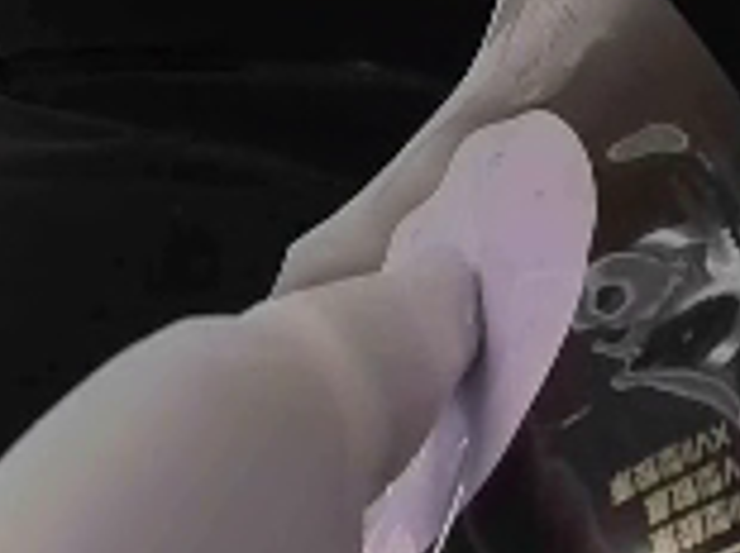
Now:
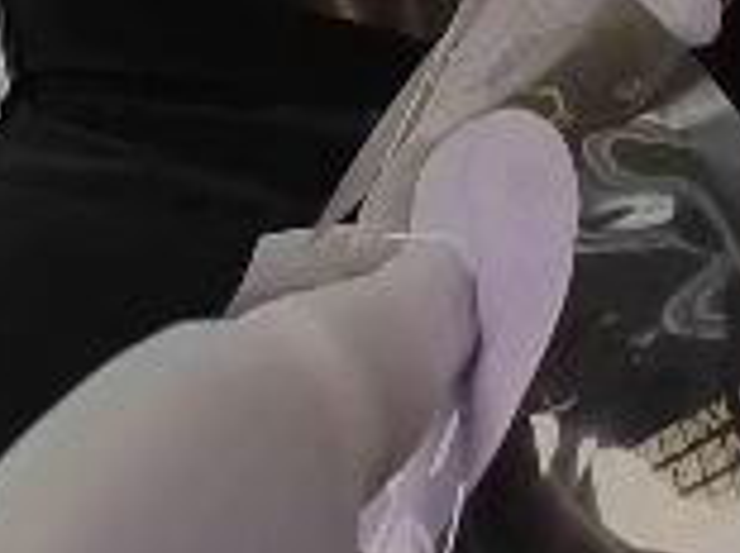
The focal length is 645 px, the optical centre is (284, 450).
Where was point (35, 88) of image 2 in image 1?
[9, 74]
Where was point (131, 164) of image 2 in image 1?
[112, 141]
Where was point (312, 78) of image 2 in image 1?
[292, 32]
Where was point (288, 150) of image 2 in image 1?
[273, 109]
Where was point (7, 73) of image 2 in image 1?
out of view
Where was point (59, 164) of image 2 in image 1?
[39, 149]
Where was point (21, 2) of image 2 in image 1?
out of view
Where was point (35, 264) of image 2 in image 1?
[21, 257]
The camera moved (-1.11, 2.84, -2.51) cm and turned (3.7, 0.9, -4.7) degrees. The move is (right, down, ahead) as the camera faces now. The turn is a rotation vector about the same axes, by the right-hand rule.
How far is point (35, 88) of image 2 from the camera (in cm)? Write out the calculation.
In image 1: (9, 74)
Lens distortion: too large to triangulate
Depth ≈ 156.0 cm
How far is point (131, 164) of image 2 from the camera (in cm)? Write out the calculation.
In image 1: (112, 141)
Lens distortion: too large to triangulate
Depth ≈ 132.5 cm
